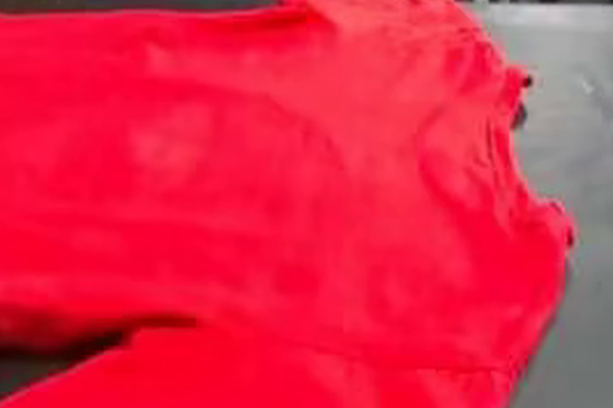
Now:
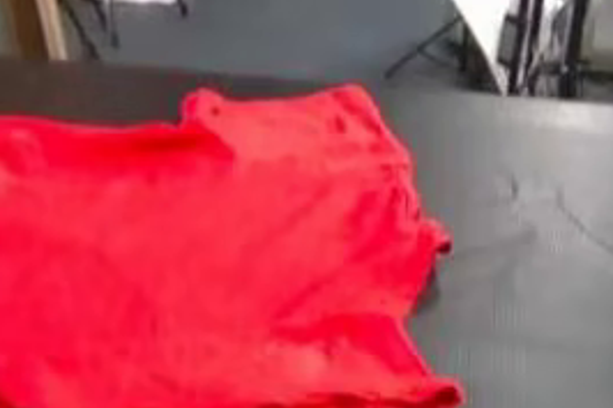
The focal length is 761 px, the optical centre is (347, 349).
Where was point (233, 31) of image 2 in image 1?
out of view
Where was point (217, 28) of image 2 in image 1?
out of view
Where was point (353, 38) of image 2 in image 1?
out of view
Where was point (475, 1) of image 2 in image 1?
out of view
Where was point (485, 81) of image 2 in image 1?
out of view
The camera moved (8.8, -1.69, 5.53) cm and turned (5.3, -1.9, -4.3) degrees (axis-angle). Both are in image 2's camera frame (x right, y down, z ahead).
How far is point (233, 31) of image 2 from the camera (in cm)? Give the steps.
Match in image 1: out of view, so can't triangulate
Depth by eye ≈ 394.6 cm
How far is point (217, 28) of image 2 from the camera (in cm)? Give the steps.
Match in image 1: out of view, so can't triangulate
Depth by eye ≈ 398.1 cm
